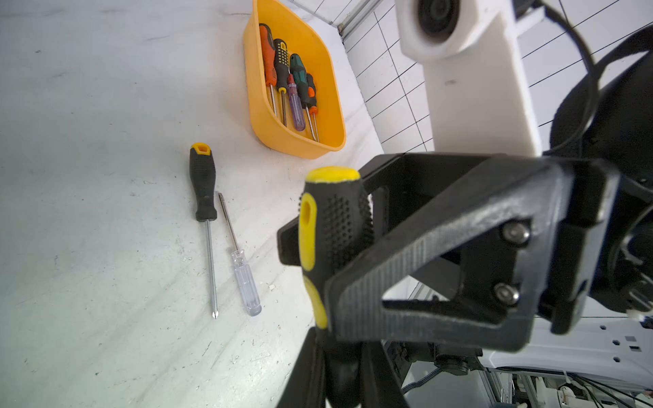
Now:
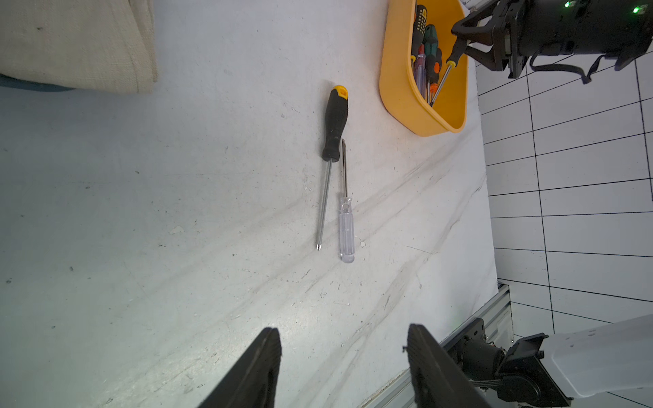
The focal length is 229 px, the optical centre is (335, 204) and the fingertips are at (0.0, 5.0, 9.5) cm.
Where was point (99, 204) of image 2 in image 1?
out of view
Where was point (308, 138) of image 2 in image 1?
[175, 205]
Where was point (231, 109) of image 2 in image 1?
[52, 212]
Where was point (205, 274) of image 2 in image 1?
out of view
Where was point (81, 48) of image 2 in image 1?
out of view
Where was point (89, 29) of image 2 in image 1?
out of view
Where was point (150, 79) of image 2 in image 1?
out of view
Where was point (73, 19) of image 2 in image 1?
out of view
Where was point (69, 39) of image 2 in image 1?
out of view
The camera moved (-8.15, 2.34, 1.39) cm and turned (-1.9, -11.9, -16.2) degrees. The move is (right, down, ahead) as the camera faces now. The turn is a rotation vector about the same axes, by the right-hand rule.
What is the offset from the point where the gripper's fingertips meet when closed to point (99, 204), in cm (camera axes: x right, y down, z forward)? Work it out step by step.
Same point in image 1: out of view, so can't triangulate
Estimated depth ≈ 15.5 cm
Right of the camera = (x - centre x) × depth / focal length = (99 - 335) × 15.5 / 229 = -16.0 cm
Down from the camera = (y - centre y) × depth / focal length = (204 - 204) × 15.5 / 229 = 0.0 cm
From the fingertips = (right, down, depth) - fingertips = (-16.0, 0.0, 15.5) - (0.0, 5.0, 9.5) = (-16.0, -5.0, 6.0) cm
Between the fingers? no
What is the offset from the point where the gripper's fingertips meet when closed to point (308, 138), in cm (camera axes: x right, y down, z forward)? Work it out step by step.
Same point in image 1: (175, 205)
Lens distortion: small
Corrected for the turn = (175, 205) rotated by (1.9, 11.9, 16.2) degrees = (243, 164)
Shift in x = 243 - 308 = -65 px
Pixels from centre = 243 - 335 = -92 px
Depth = (focal length × move right - pixels from centre × move ahead) / shift = (229 × (-8.15) - (-92) × 1.39) / (-65) = (-1866.35 - (-127.88)) / (-65) = -1738.47 / (-65) = 26.7 cm
Right of the camera ≈ -3.2 cm
Down from the camera ≈ -7.2 cm
From the fingertips = (right, down, depth) - fingertips = (-3.2, -7.2, 26.7) - (0.0, 5.0, 9.5) = (-3.2, -12.2, 17.2) cm
Between the fingers? no
